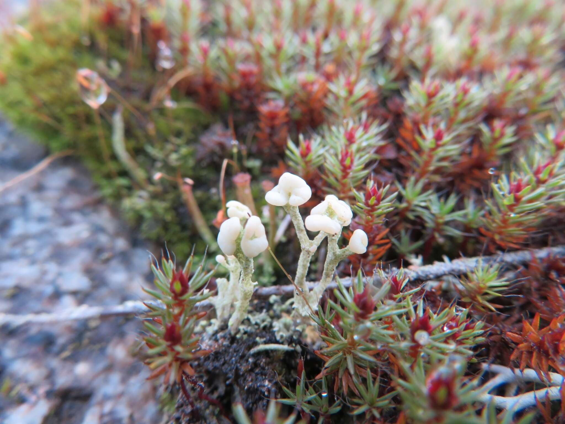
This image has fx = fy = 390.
Is the camera more than 0.02 m away from the pale green lichen stalk seen at 325,228? Answer: Yes.
Give an estimate of the distance between the pale green lichen stalk seen at 325,228 and the branched lichen stem seen at 243,288. Answer: 0.011 m.
Say how far the white lobed lichen cap seen at 289,191 is from the surface at 348,307. Answer: 0.012 m.
I'd like the distance from the camera to the white lobed lichen cap seen at 289,191. Answer: 0.038 m.
Is the surface at 139,269 or the surface at 348,307 the nearer one? Answer: The surface at 348,307.
